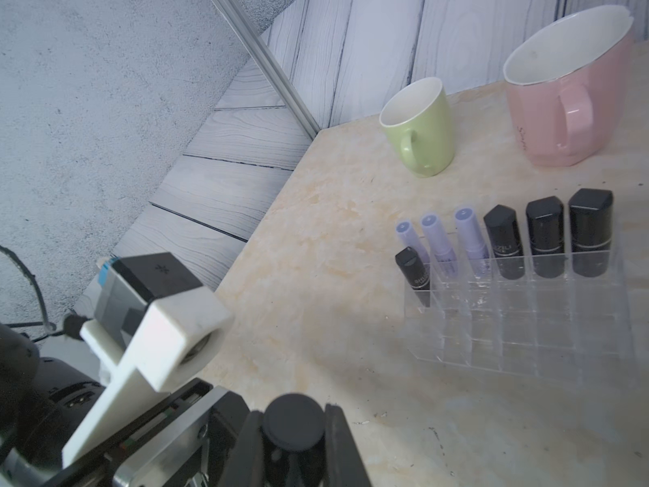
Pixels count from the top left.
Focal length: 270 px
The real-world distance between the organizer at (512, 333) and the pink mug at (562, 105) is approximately 18 centimeters.
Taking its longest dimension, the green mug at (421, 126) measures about 12 centimeters.
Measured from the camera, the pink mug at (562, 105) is 23 centimeters away.
